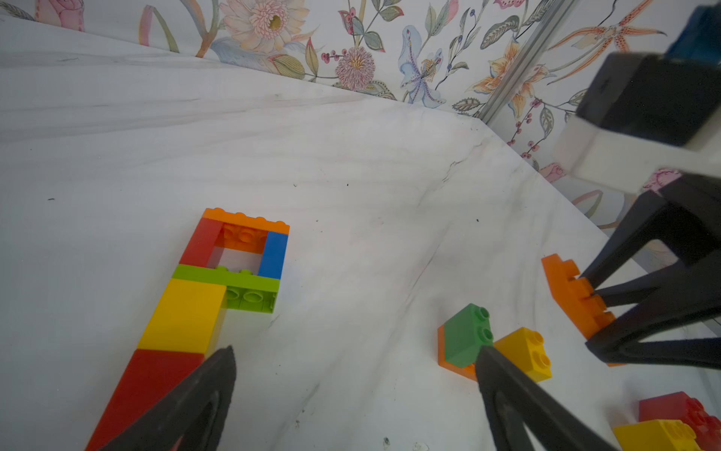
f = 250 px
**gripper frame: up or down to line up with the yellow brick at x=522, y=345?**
Down.

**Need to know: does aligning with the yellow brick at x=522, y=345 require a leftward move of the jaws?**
No.

